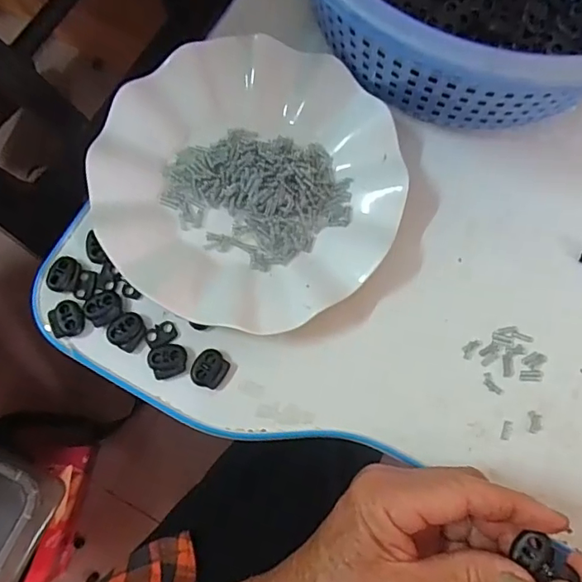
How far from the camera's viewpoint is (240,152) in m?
0.33

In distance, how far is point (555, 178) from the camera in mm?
343

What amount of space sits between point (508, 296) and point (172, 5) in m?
0.42

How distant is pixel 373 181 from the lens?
324mm

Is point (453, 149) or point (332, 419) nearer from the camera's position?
point (332, 419)

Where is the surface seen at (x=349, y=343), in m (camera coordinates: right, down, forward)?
(0.034, 0.030, 0.307)

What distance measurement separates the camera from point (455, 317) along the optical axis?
1.040ft

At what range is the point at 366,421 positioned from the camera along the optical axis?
298 millimetres

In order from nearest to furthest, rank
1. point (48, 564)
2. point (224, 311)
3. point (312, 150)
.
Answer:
point (224, 311)
point (312, 150)
point (48, 564)

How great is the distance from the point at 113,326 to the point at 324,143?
0.17 m

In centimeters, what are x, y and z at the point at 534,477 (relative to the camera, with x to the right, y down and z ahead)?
(13.5, 10.3, 29.4)

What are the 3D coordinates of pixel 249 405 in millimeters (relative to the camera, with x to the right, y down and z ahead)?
(-24, 65, 301)

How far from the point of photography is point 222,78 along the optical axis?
0.34 meters

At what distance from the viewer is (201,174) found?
1.072 ft

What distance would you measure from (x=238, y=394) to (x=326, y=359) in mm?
54

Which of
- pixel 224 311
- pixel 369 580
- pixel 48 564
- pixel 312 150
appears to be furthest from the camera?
pixel 48 564

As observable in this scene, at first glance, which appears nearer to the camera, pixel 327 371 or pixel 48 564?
pixel 327 371

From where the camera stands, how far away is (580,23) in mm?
360

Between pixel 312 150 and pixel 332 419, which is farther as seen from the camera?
pixel 312 150

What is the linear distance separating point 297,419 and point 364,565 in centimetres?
8.6

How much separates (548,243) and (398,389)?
0.445 ft

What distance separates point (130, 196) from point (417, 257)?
7.00 inches

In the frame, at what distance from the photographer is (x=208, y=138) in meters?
0.34
